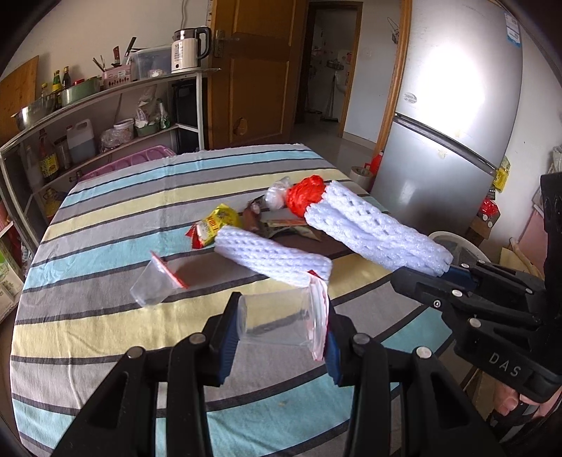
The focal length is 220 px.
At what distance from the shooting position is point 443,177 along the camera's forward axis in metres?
0.62

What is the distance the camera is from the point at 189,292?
0.19m

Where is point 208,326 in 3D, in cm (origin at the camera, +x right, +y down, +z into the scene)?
(-3.1, 3.8, 8.9)

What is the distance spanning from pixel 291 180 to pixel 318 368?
0.29 meters

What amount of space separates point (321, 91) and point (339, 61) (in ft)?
2.41

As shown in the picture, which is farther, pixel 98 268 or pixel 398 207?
pixel 398 207

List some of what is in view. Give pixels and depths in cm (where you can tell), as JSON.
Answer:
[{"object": "clear cup", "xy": [277, 322]}, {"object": "striped table", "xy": [105, 316], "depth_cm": 14.9}, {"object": "yellow packet", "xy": [216, 225]}, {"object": "small clear bag", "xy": [277, 195]}]

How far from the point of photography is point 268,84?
3.890 ft

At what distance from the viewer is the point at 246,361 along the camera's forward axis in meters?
0.15

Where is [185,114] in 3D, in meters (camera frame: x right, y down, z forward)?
(-0.547, -0.756, 1.034)

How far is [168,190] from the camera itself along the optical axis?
309 millimetres

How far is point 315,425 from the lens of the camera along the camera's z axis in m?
0.11

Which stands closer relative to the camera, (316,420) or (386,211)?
(316,420)

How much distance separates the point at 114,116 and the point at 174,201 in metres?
1.17

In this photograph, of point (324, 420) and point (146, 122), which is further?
point (146, 122)

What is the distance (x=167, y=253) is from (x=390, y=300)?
0.796 feet

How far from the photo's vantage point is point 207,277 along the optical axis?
0.20 m

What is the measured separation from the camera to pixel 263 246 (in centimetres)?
19.4
